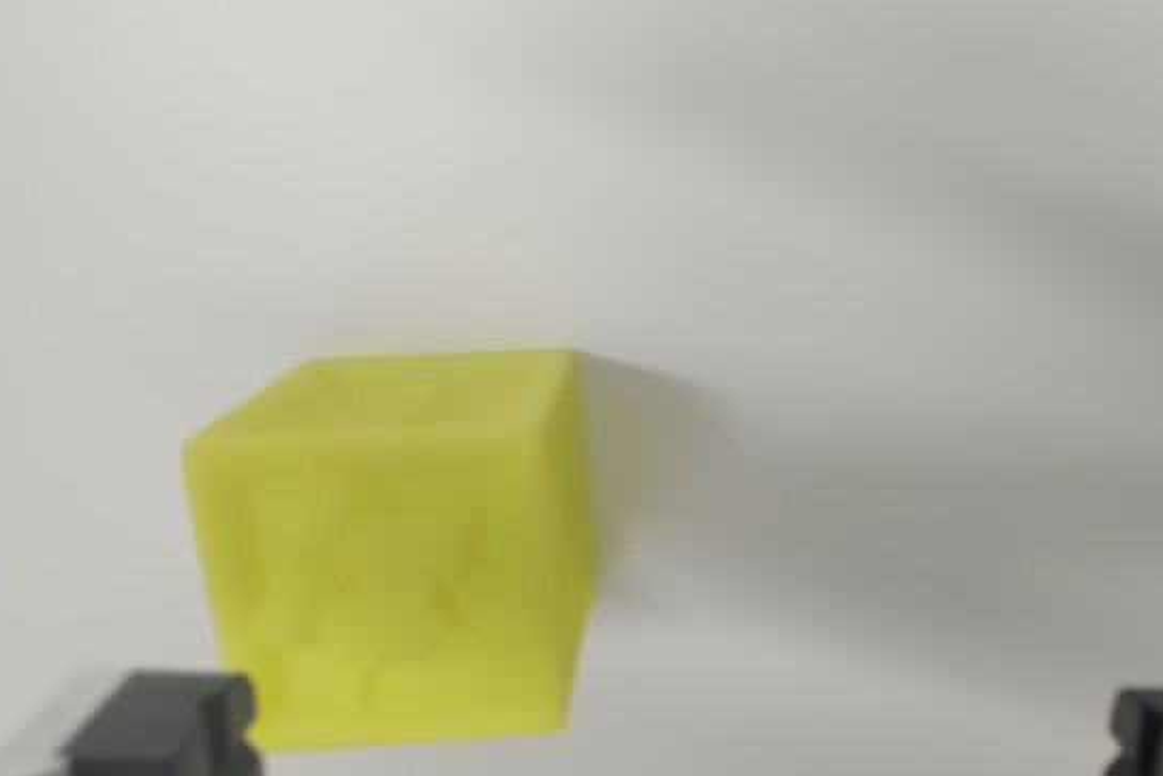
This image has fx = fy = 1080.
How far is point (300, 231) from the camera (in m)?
0.21
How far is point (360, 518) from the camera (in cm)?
17.3
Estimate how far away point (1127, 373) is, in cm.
21.8
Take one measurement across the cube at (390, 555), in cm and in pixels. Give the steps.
Actual span ≈ 7.3 cm
Edge pixels: (377, 358), (403, 740)
Span in pixels = √((403 − 377)² + (740 − 358)²) = 383 px
